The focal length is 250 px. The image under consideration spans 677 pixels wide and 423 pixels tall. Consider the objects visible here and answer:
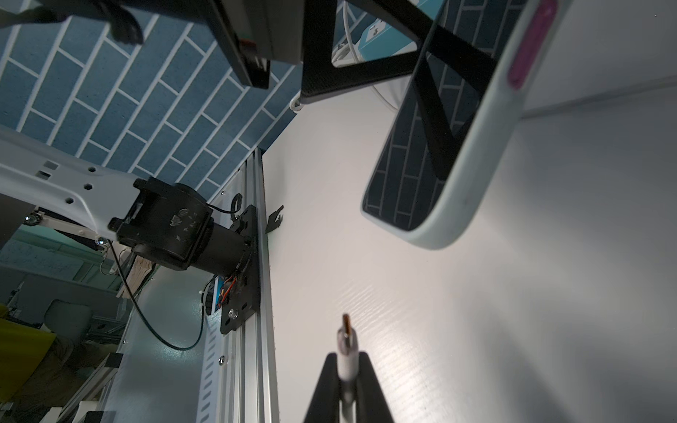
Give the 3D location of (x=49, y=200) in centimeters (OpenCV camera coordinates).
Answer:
(-26.5, -0.9, 23.0)

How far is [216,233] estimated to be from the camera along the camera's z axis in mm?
331

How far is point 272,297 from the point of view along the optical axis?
292mm

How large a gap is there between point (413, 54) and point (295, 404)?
25.0 centimetres

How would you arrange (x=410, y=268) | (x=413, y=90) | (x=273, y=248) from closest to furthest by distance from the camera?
(x=413, y=90), (x=410, y=268), (x=273, y=248)

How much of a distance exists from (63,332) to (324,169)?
227.8 centimetres

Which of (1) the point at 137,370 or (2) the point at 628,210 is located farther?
(1) the point at 137,370

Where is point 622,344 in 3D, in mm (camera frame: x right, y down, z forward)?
(127, 55, 106)

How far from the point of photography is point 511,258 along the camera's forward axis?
0.15 metres

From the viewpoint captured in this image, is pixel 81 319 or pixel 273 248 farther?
pixel 81 319

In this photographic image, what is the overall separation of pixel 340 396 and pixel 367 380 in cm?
1.1

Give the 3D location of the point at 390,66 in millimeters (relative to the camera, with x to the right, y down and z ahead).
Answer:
(25, -65, 121)

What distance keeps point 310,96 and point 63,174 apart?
26.9cm

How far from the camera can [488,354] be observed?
0.14 meters

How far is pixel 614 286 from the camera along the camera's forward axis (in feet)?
0.38

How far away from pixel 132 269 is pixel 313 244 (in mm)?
693

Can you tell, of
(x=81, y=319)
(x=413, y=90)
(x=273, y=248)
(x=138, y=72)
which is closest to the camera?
(x=413, y=90)

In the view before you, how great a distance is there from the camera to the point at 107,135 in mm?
504

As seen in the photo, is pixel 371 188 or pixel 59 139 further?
pixel 59 139

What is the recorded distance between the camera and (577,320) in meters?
0.12

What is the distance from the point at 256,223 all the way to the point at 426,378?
32.7 centimetres

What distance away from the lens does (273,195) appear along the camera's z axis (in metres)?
0.42

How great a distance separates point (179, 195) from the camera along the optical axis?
11.39 inches
